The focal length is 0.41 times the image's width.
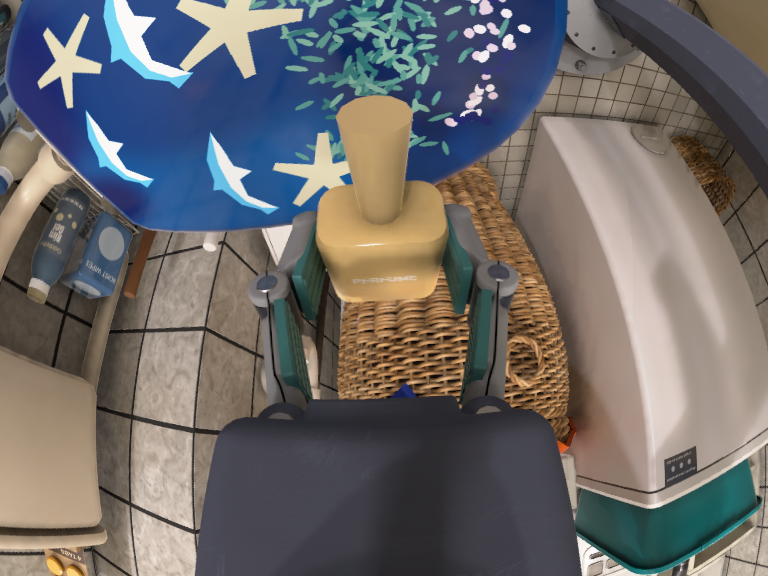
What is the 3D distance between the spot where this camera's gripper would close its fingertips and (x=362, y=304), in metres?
0.470

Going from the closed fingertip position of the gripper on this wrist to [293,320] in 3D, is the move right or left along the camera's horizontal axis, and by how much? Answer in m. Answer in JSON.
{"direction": "left", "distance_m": 0.029}

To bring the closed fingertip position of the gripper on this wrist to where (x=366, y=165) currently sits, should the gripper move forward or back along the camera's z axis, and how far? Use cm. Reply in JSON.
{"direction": "back", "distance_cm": 4.7}

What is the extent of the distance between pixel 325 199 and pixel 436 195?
0.148 feet

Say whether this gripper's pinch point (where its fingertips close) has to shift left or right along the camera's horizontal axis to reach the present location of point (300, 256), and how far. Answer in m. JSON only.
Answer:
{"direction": "left", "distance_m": 0.030}

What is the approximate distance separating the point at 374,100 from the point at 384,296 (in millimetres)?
92

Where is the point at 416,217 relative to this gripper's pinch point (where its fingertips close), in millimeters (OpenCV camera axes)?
(13, -9, -17)

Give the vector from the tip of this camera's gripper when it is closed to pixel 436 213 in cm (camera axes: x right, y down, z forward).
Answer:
(2.1, -1.0, -1.6)

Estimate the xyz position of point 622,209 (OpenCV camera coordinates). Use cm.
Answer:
(44.9, -14.8, 46.8)

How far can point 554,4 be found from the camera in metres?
0.112

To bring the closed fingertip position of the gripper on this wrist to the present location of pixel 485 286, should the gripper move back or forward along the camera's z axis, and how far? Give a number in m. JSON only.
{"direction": "back", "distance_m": 0.037}

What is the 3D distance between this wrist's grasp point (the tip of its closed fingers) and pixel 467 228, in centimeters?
3.7

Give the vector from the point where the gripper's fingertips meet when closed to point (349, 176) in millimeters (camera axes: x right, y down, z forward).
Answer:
(-28, -74, 116)

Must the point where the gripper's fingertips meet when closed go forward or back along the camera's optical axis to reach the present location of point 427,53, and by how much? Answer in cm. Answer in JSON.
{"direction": "forward", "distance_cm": 1.9}

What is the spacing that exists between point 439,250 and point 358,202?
0.036 meters

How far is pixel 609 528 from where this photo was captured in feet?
1.288

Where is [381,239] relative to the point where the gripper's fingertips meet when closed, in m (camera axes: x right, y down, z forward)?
(0.000, 0.001, -0.020)

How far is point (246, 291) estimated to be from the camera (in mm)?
545

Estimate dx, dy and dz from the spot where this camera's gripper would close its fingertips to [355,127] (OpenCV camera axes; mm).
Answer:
(-7, -25, -57)

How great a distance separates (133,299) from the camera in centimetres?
47.5
